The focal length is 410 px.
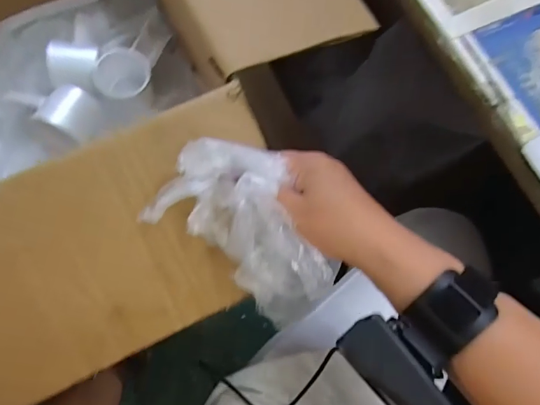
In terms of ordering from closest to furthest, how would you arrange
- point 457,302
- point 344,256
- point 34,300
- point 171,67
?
1. point 457,302
2. point 344,256
3. point 34,300
4. point 171,67

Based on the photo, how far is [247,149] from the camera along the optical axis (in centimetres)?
26.7

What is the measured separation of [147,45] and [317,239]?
368 mm

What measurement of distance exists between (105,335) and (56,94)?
0.29m

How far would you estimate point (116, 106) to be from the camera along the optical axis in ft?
1.59

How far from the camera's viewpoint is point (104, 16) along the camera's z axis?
20.94 inches

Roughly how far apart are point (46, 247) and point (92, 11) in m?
0.36

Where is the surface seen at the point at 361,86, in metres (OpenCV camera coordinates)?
(0.186, -0.235, 0.826)

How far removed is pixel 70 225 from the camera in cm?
30.1

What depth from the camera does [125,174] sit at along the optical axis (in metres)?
0.30

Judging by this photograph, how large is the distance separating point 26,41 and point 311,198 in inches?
18.30

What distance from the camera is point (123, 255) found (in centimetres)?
31.0

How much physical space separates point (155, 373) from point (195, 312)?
1.857 feet

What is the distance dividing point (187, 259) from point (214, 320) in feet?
1.89

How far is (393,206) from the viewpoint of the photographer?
822 mm

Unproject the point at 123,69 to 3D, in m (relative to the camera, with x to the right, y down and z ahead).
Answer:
(-0.177, -0.160, 0.489)

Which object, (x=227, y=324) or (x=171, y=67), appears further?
(x=227, y=324)

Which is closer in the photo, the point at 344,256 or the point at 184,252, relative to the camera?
the point at 344,256

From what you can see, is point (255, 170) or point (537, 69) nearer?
point (255, 170)

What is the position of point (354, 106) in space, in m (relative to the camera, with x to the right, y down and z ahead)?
(0.176, -0.200, 0.846)

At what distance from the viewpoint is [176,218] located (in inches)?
12.43

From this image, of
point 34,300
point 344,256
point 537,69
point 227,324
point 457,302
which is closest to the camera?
point 457,302

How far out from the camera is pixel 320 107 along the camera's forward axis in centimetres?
90.5
